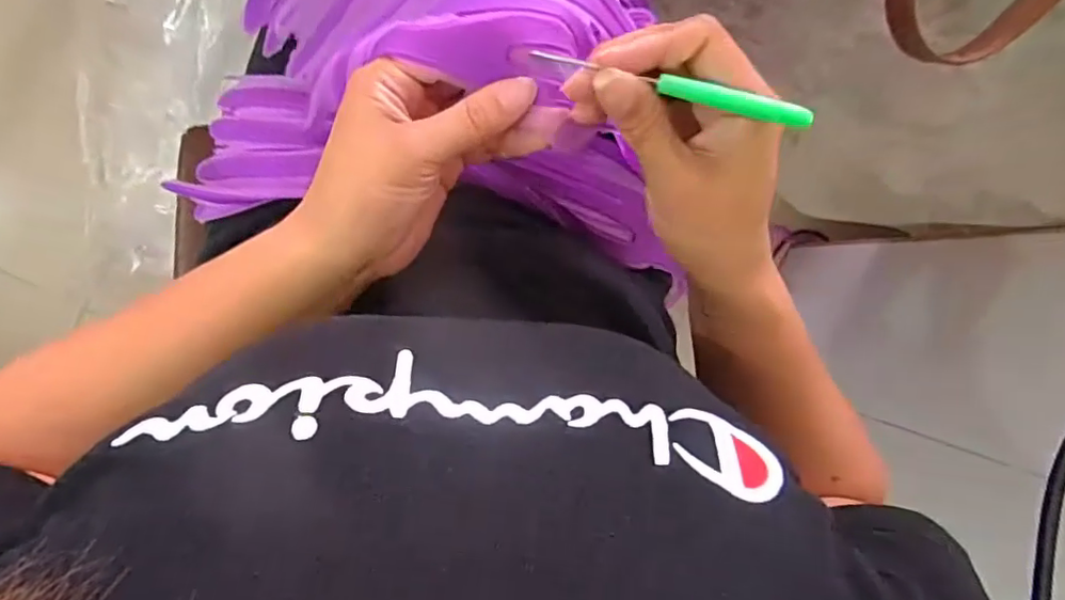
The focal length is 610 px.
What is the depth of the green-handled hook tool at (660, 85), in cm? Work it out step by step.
Edges: (520, 54), (813, 117)
Real span across the view ≈ 12.5 cm
Apparent span = sqrt((813 - 520)^2 + (117 - 54)^2) = 300 px
Distance = focal length * real span / apparent span = 610 * 12.5 / 300 = 25.4 cm
